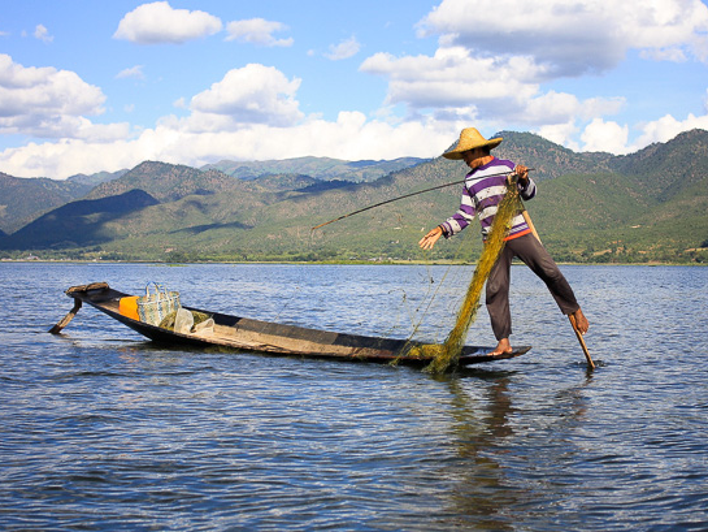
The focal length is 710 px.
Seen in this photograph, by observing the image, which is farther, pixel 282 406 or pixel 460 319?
pixel 460 319

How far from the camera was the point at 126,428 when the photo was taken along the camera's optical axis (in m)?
9.18

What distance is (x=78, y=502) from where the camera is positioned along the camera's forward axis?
21.0 ft

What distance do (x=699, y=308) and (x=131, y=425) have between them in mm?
32477

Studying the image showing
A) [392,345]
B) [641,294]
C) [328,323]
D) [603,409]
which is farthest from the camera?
[641,294]

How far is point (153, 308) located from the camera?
56.7 feet

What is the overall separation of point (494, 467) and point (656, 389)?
593 cm

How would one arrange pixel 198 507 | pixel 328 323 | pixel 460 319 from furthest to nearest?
pixel 328 323 > pixel 460 319 > pixel 198 507

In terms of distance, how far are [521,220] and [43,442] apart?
7.41 meters

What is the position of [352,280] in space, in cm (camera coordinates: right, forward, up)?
(-13, 7344, -147)

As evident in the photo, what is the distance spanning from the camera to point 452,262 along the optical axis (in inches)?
501

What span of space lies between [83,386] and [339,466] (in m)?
6.83

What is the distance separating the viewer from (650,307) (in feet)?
115

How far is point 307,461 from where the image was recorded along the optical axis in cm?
752

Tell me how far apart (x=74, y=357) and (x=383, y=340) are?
7.35 m

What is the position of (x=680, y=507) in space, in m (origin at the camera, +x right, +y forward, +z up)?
(2.83, 6.15, -2.09)

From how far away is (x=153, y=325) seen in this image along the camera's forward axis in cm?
1673

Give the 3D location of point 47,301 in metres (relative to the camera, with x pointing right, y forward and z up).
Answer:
(-17.47, 40.84, -2.00)

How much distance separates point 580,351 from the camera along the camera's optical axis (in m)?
17.5

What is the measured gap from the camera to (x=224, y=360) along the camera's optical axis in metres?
15.4

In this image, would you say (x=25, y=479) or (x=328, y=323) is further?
(x=328, y=323)

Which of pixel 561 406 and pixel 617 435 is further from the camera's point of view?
pixel 561 406

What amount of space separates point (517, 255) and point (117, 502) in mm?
7181
